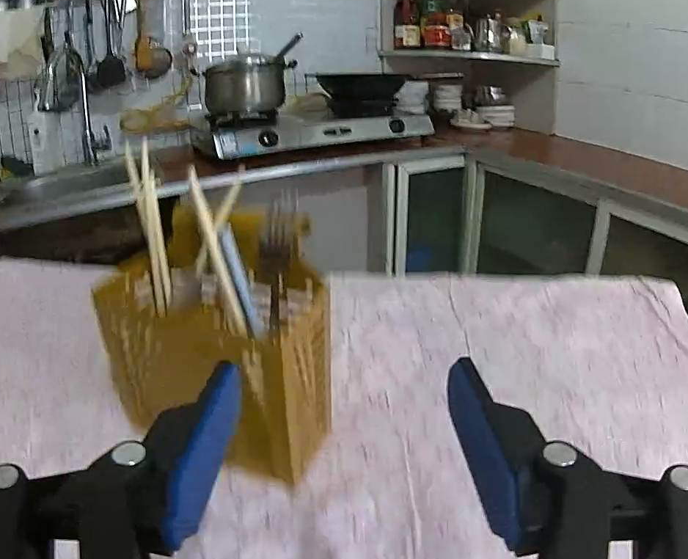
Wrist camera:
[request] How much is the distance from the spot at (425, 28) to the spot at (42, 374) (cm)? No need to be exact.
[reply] Roughly 178 centimetres in a straight line.
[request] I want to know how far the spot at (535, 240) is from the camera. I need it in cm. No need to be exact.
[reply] Depth: 131 centimetres.
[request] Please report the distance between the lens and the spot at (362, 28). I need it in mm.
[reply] It's 1668 millimetres away.
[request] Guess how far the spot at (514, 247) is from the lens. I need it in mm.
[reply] The spot at (514, 247) sits about 1402 millimetres away.
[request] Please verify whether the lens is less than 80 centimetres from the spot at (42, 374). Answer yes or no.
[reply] yes
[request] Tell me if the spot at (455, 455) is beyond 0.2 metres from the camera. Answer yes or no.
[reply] yes
